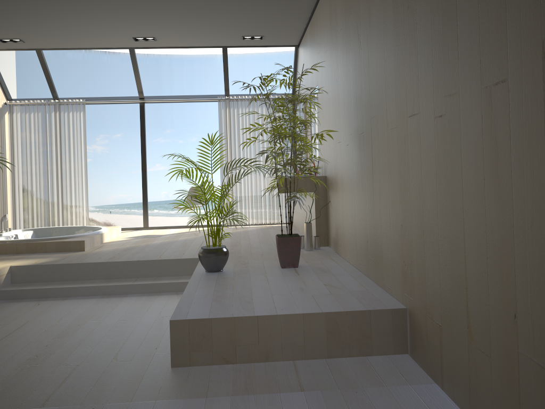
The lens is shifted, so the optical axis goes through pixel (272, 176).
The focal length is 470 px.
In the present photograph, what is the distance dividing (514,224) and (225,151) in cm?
623

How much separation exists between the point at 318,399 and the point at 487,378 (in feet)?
2.48

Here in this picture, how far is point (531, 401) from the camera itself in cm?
156

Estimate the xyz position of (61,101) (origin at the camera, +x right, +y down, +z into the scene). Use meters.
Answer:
(-3.31, -1.16, 7.39)

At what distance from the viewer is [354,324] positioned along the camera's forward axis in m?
2.69

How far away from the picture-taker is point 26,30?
6006mm

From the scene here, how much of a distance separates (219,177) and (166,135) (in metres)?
2.51

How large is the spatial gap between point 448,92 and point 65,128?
6675mm

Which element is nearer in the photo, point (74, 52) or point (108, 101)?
point (108, 101)

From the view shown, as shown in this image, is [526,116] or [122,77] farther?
[122,77]

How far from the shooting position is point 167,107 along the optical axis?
17.7 m

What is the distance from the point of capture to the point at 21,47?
6764 mm

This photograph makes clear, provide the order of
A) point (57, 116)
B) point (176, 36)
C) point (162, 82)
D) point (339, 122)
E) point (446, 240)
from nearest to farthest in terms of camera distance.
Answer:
point (446, 240) → point (339, 122) → point (176, 36) → point (57, 116) → point (162, 82)

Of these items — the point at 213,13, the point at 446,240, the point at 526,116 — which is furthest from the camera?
the point at 213,13

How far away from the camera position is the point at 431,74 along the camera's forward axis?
2.28 metres

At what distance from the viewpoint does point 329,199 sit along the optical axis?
5.04 metres

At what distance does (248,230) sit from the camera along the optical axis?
23.1 feet

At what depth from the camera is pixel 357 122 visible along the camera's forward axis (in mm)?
3730

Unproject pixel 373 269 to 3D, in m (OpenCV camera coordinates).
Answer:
(0.73, 0.67, 3.39)

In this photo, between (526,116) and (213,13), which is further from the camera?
(213,13)

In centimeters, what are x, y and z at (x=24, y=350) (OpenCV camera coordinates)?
(-156, 110, 297)

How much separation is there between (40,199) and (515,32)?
289 inches

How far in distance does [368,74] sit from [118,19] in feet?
12.0
